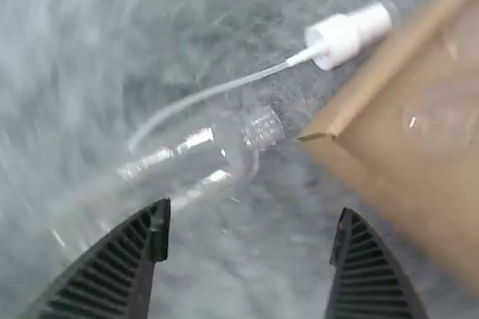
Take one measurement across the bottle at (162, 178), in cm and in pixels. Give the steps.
Actual size ≈ 13.3 cm
Edge pixels: (52, 231), (279, 123)
Apparent size = √((279 - 52)² + (231 - 123)²) = 251 px
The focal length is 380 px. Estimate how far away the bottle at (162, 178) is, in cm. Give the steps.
Depth = focal length · actual size / apparent size = 380 · 13.3 / 251 = 20.1 cm
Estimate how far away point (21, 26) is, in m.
0.20
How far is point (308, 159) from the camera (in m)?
0.21
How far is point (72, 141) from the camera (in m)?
0.20
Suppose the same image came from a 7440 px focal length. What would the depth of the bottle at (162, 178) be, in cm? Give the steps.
Depth = focal length · actual size / apparent size = 7440 · 13.3 / 251 = 394.2 cm
